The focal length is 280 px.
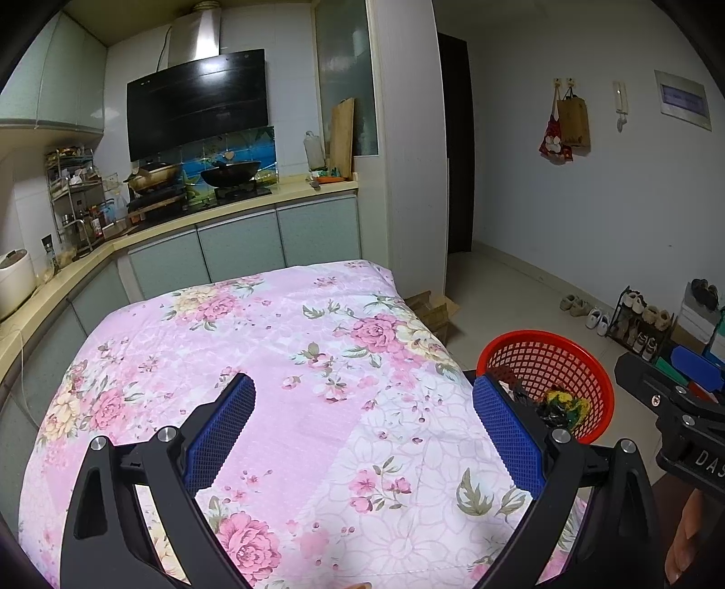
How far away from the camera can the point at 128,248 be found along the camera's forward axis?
890 mm

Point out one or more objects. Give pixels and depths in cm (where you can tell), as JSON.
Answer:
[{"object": "red mesh basket", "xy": [589, 363]}, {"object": "pink floral cloth", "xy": [281, 363], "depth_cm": 33.5}]

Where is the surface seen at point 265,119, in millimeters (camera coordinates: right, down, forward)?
(-535, -1010, 1247)

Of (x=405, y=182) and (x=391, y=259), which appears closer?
(x=405, y=182)

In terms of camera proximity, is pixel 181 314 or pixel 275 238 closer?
pixel 181 314

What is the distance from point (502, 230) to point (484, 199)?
0.32 metres

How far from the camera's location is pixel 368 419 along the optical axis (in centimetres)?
25.5

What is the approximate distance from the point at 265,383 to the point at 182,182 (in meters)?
1.59

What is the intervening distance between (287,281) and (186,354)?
24.1 cm

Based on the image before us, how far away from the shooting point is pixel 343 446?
0.23 m

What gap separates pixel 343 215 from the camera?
1.26 metres

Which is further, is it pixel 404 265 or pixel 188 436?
pixel 404 265

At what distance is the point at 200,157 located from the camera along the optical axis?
4.218 ft

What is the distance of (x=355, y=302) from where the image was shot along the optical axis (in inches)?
17.48

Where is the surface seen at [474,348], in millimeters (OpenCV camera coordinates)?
(563, 235, 1307)

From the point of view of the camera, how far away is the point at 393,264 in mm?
1173

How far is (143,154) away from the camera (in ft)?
3.38

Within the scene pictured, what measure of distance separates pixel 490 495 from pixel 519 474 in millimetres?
157
